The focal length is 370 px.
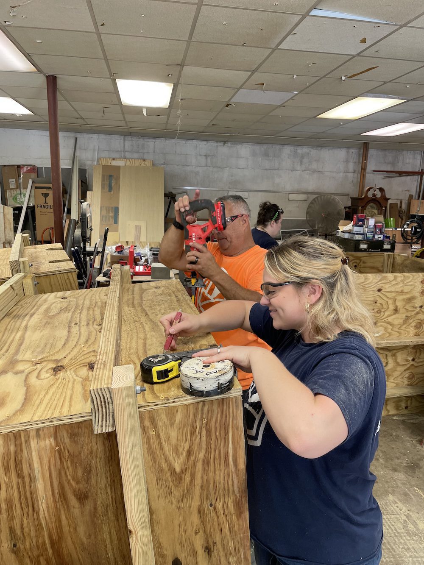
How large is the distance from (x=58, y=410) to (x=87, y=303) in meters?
0.64

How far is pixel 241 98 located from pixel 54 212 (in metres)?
2.95

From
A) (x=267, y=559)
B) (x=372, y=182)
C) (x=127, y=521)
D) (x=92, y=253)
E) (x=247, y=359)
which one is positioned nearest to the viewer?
(x=127, y=521)

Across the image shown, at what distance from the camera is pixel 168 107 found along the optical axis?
210 inches

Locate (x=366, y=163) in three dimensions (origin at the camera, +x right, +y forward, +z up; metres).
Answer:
(3.59, 8.53, 2.76)

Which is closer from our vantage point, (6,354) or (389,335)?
(6,354)

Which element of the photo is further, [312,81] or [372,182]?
[372,182]

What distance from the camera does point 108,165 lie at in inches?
284

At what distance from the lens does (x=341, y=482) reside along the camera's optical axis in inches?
34.7

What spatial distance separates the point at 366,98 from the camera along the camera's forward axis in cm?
486

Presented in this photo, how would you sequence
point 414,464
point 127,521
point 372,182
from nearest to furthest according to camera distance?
point 127,521 < point 414,464 < point 372,182

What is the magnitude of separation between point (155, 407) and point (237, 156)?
8.15m

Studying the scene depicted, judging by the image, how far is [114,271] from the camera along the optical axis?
1558mm

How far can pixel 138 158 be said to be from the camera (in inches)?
310

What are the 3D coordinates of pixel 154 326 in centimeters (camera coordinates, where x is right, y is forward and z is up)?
(-17, 107, -13)

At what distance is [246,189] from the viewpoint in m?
8.34

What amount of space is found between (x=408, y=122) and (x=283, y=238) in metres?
3.21

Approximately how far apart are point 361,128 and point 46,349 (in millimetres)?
7075

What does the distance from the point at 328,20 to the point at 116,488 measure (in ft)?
11.0

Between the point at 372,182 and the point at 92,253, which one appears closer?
the point at 92,253

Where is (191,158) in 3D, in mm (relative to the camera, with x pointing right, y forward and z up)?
(-444, 8078, 2739)

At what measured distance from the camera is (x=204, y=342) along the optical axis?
3.37ft

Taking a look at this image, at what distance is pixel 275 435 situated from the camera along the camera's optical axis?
36.7 inches
